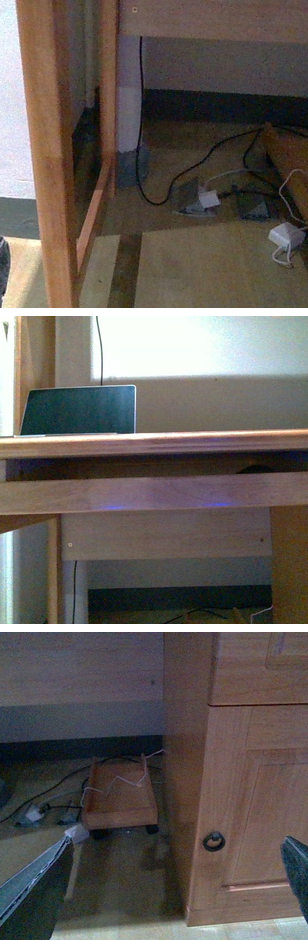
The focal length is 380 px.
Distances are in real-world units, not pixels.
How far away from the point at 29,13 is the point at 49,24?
0.020 metres

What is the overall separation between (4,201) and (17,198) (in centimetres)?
3.7

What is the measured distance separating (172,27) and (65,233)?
0.477 meters

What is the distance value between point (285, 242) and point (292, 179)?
0.649 ft

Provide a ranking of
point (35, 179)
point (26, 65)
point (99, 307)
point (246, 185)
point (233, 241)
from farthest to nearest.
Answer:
point (246, 185), point (233, 241), point (99, 307), point (35, 179), point (26, 65)

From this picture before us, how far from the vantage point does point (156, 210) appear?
1001 millimetres

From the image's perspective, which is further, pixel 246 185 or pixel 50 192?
pixel 246 185

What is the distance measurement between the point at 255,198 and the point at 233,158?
221 millimetres

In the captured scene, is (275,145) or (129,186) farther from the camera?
(275,145)

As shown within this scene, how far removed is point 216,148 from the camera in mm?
1324

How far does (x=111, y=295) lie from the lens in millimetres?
734

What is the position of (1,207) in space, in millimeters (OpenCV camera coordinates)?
(-324, 113, 785)

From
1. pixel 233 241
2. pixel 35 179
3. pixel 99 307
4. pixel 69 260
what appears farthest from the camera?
pixel 233 241

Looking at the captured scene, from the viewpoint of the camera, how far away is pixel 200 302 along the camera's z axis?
0.738 m

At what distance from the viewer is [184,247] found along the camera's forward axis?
887mm

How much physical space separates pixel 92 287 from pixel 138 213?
10.74 inches

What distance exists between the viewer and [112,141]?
0.891 metres

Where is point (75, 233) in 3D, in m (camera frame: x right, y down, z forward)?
(-0.099, 0.101, 0.477)

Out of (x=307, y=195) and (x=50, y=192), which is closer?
(x=50, y=192)

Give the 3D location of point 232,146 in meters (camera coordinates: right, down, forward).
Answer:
(0.268, -0.023, 1.350)

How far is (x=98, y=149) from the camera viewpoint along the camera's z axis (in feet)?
3.338

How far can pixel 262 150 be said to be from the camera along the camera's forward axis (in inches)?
52.14

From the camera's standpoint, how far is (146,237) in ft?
2.969
